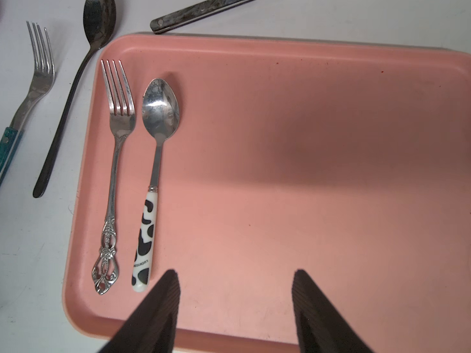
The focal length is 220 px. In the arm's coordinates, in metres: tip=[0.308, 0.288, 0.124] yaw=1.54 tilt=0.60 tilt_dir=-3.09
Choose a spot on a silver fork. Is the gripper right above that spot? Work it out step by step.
Silver fork: at (117, 141)
Where the gripper would land: (241, 232)
Error right in the picture ≈ -0.126 m
Error up in the picture ≈ 0.080 m
Picture right, in the arm's axes = (cos(yaw), sin(yaw)) = (cos(1.54), sin(1.54)) = (0.031, 1.000)
Picture up, in the arm's axes = (-sin(yaw), cos(yaw)) = (-1.000, 0.031)
Move = error right * picture right + error up * picture up = -0.126 * (0.031, 1.000) + 0.080 * (-1.000, 0.031) = (-0.084, -0.124) m
Target = tip + move = (0.308, 0.288) + (-0.084, -0.124) = (0.224, 0.164) m
Distance to move = sqrt((-0.084)^2 + (-0.124)^2) = 0.150 m
Lined up (within 0.02 m)? 0.150 >= 0.02, so no
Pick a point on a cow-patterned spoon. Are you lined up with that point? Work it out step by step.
Cow-patterned spoon: at (159, 110)
Where the gripper would land: (241, 232)
Error right in the picture ≈ -0.079 m
Error up in the picture ≈ 0.106 m
Picture right, in the arm's axes = (cos(yaw), sin(yaw)) = (cos(1.54), sin(1.54)) = (0.031, 1.000)
Picture up, in the arm's axes = (-sin(yaw), cos(yaw)) = (-1.000, 0.031)
Move = error right * picture right + error up * picture up = -0.079 * (0.031, 1.000) + 0.106 * (-1.000, 0.031) = (-0.108, -0.076) m
Target = tip + move = (0.308, 0.288) + (-0.108, -0.076) = (0.200, 0.212) m
Distance to move = sqrt((-0.108)^2 + (-0.076)^2) = 0.132 m
Lined up (within 0.02 m)? 0.132 >= 0.02, so no
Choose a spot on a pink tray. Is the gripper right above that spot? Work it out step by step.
Pink tray: at (326, 167)
Where the gripper would land: (241, 232)
Error right in the picture ≈ 0.081 m
Error up in the picture ≈ 0.058 m
Picture right, in the arm's axes = (cos(yaw), sin(yaw)) = (cos(1.54), sin(1.54)) = (0.031, 1.000)
Picture up, in the arm's axes = (-sin(yaw), cos(yaw)) = (-1.000, 0.031)
Move = error right * picture right + error up * picture up = 0.081 * (0.031, 1.000) + 0.058 * (-1.000, 0.031) = (-0.055, 0.083) m
Target = tip + move = (0.308, 0.288) + (-0.055, 0.083) = (0.253, 0.371) m
Distance to move = sqrt((-0.055)^2 + 0.083^2) = 0.100 m
Lined up (within 0.02 m)? 0.100 >= 0.02, so no
